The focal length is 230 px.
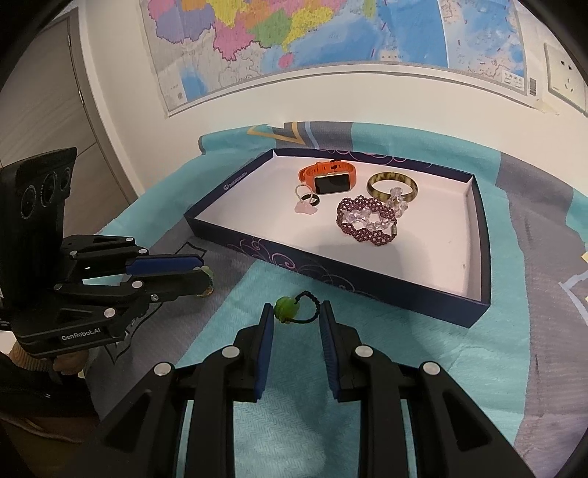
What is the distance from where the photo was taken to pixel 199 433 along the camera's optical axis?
0.134 feet

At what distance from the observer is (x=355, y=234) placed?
0.660ft

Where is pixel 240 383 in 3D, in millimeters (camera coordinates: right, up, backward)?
(-19, -44, -67)

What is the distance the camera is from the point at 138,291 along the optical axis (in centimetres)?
10.6

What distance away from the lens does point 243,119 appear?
1.474ft

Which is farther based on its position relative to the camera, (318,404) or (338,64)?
(338,64)

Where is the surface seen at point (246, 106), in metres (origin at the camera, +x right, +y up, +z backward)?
(-0.109, 0.333, -0.419)

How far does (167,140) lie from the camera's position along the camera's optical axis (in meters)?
0.668

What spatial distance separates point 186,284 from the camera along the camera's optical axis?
135 millimetres

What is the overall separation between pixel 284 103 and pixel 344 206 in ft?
1.017

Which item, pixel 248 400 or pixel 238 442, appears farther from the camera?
pixel 238 442

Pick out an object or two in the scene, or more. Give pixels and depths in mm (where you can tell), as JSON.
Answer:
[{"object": "black cord", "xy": [284, 307]}, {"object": "map", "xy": [294, 33]}, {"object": "clear bead bracelet", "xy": [398, 196]}, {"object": "pink charm", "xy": [305, 209], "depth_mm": 243}, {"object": "dark blue tray", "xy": [477, 235], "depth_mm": 155}, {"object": "purple beaded bracelet", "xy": [367, 220]}]

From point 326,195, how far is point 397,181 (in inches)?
3.81

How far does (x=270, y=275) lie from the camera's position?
193mm

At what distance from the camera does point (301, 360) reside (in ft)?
0.444

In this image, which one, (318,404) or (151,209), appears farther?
(151,209)

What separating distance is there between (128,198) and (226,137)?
1082mm

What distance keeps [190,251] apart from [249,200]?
0.330 ft
